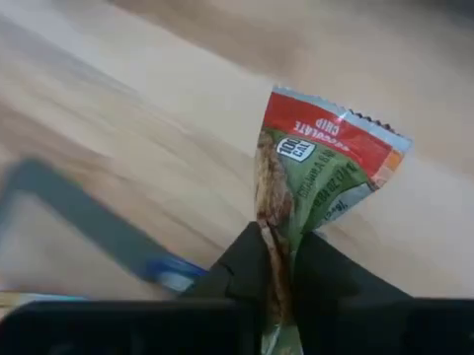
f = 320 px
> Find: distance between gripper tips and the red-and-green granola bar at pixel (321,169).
3.0 cm away.
